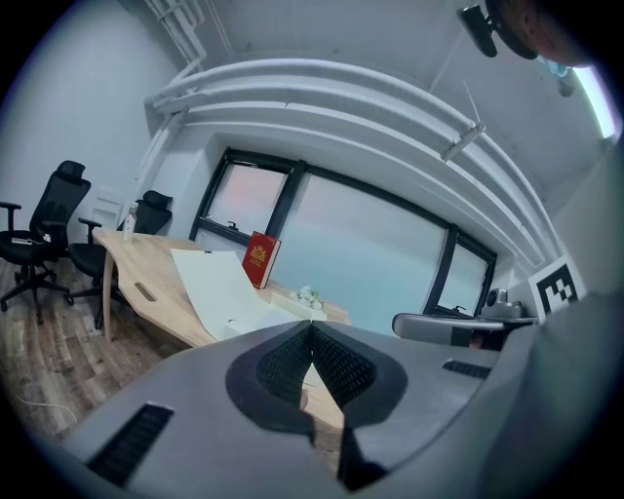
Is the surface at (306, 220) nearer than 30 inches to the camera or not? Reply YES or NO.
NO
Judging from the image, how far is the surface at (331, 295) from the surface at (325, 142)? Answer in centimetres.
roughly 130.7 centimetres
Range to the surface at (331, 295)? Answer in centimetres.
roughly 131.6 centimetres
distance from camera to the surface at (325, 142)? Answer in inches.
roughly 39.7 inches
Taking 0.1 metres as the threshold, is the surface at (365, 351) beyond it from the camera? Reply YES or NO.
NO
